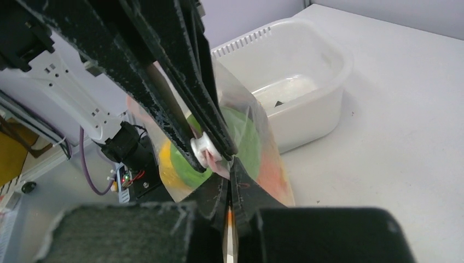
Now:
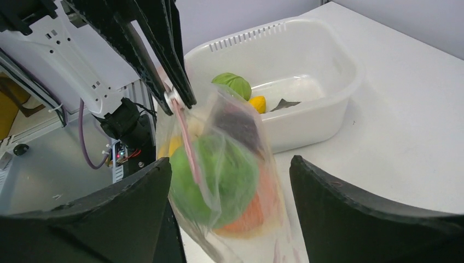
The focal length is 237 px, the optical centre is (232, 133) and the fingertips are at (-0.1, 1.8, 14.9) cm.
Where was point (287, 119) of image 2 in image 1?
[282, 116]
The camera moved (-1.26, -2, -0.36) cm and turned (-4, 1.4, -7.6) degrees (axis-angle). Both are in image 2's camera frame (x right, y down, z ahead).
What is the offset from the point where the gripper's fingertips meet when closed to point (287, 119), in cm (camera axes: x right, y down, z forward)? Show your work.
In image 1: (282, 116)
Lens distortion: small
With the camera's turn undone = (282, 116) rotated by (4, -1.4, 7.6) degrees = (279, 106)
Disparity in y = 106 - 119 = -13 px
Pixels from centre = 106 - 133 = -27 px
Depth = (focal length * move down - pixels from centre * move ahead) / disparity = (237 * (-2) - (-27) * (-0.36)) / (-13) = (-474 - 9.72) / (-13) = -483.72 / (-13) = 37.2 cm
Right of the camera = (x - centre x) * depth / focal length = (287 - 232) * 37.2 / 237 = 8.6 cm
Down from the camera = (y - centre y) * depth / focal length = (119 - 133) * 37.2 / 237 = -2.2 cm
Offset = (right, down, depth) - fingertips = (8.6, -2.2, 37.2) - (-0.1, 1.8, 14.9) = (8.7, -4.0, 22.3) cm
If I closed now, would that point be between the fingertips? no
